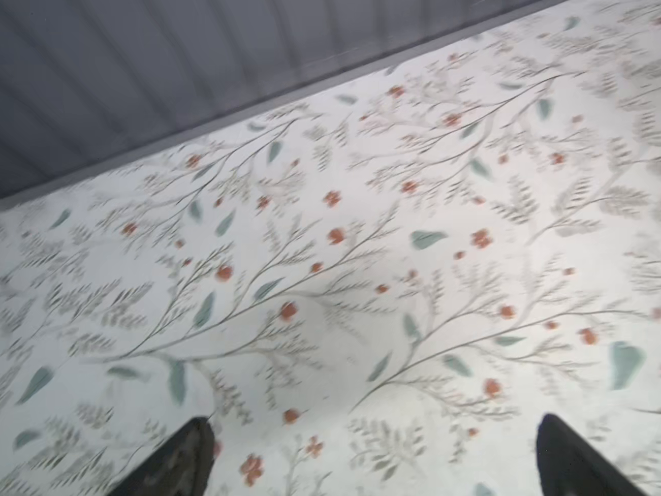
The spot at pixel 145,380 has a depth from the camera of 300 millimeters.
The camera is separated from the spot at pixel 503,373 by 229 millimeters.
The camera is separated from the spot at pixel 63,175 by 480 millimeters.
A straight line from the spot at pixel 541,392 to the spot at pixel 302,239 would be 220 millimeters long.
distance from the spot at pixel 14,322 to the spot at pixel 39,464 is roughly 135 millimeters
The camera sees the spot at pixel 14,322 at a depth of 363 millimeters.
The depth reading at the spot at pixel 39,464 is 293 millimeters.
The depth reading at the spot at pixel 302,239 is 321 millimeters.
